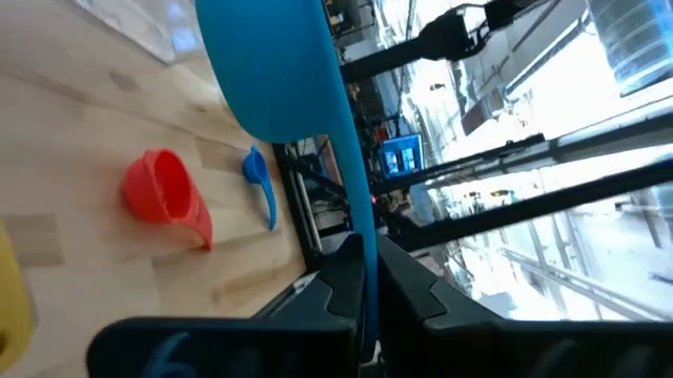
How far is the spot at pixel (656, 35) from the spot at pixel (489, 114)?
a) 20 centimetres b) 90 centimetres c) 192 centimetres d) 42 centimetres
c

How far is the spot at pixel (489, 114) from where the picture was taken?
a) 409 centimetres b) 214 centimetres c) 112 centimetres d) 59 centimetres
a

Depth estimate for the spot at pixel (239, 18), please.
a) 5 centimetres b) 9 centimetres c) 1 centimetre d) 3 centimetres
b

